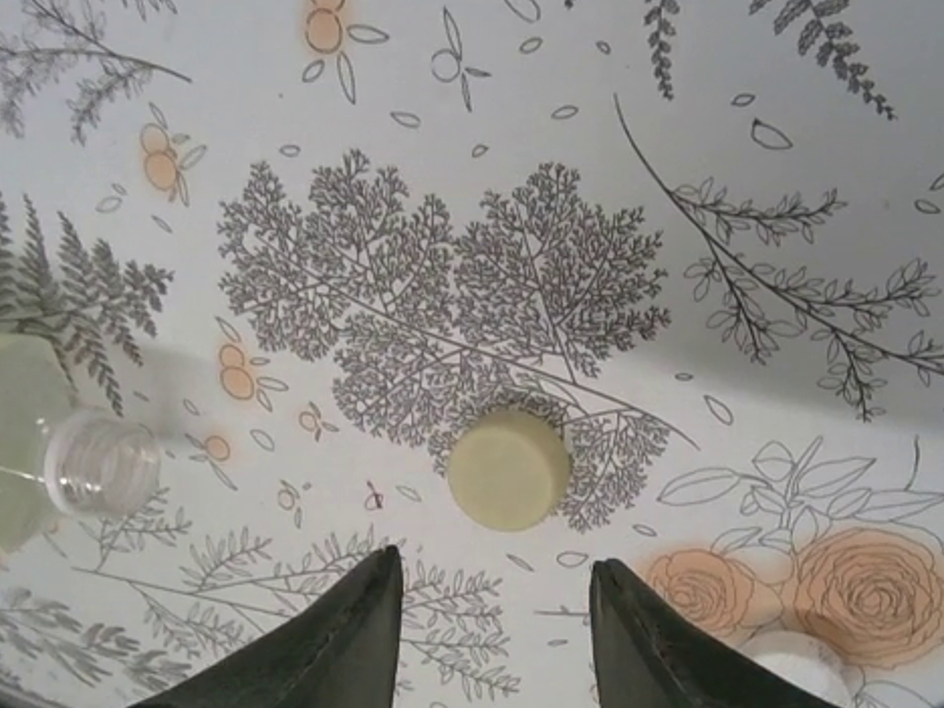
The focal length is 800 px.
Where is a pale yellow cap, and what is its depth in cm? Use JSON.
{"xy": [509, 470], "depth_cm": 19.8}
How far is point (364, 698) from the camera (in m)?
0.106
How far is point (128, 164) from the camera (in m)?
0.214
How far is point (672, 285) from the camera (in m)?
0.179
